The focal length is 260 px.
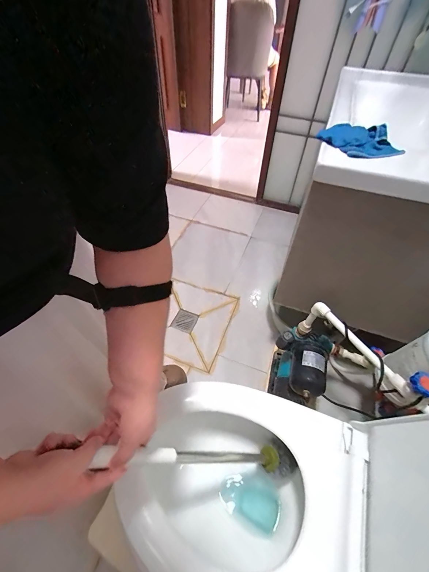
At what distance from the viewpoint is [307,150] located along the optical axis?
1.401 m

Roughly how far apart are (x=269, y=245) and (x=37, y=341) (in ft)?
4.837

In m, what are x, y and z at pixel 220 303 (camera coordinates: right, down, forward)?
(0.030, 0.087, 1.266)

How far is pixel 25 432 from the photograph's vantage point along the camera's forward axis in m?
0.462

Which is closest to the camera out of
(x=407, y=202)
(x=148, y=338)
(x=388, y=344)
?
(x=148, y=338)

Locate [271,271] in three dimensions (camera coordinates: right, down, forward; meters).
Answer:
(0.332, -0.084, 1.504)

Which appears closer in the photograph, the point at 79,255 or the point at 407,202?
the point at 79,255

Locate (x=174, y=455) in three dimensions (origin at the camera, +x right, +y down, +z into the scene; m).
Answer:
(-0.062, 0.264, 0.401)

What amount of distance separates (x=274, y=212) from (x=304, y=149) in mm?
431

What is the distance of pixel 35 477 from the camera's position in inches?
9.85

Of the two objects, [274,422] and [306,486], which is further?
[274,422]

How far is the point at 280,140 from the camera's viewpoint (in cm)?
152.0

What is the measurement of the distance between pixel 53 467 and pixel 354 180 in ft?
2.079

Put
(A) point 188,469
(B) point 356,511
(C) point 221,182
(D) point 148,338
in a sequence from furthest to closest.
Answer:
(C) point 221,182 → (A) point 188,469 → (B) point 356,511 → (D) point 148,338

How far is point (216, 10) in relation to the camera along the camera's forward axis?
2.001 metres

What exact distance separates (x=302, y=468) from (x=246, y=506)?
31.3cm

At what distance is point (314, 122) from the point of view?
1268mm

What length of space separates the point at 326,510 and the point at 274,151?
1.687 metres

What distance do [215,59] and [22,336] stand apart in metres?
2.714

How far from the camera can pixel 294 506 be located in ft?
1.903

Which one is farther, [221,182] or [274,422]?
[221,182]

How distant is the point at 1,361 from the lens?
389mm

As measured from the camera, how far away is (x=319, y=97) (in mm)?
1208
